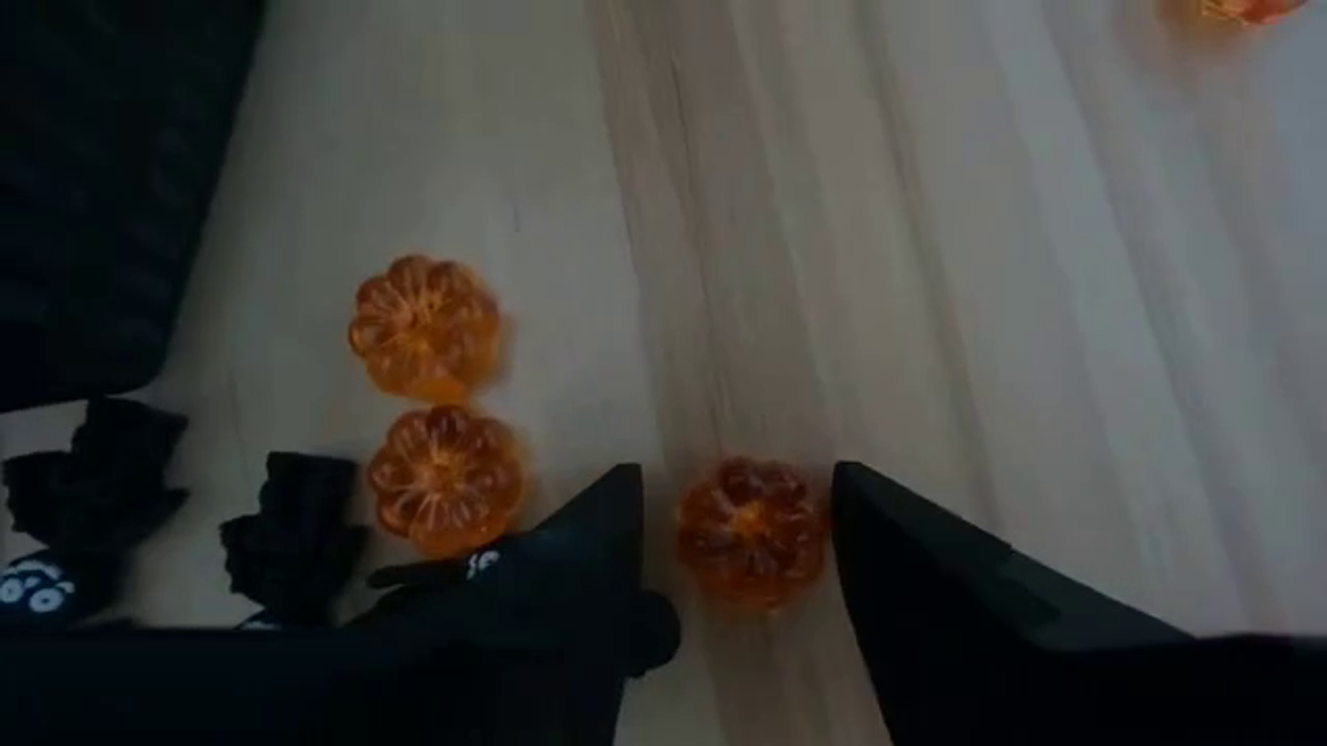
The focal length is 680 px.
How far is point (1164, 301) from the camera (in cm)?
11.7
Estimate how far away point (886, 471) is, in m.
0.112
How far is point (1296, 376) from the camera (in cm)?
11.6
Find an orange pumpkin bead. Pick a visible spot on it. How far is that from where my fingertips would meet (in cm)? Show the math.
Where the fingertips would meet: at (737, 492), depth ~ 10.9 cm
Orange pumpkin bead: at (426, 324), depth ~ 10.7 cm
Ahead = object depth - fingertip depth = 10.7 - 10.9 = -0.2 cm
Right of the fingertips ~ -5.0 cm
Down from the fingertips ~ -2.7 cm
Straight-line distance = sqrt(ahead**2 + right**2 + down**2) = sqrt((-0.2)**2 + (-5.0)**2 + (-2.7)**2) = 5.7 cm
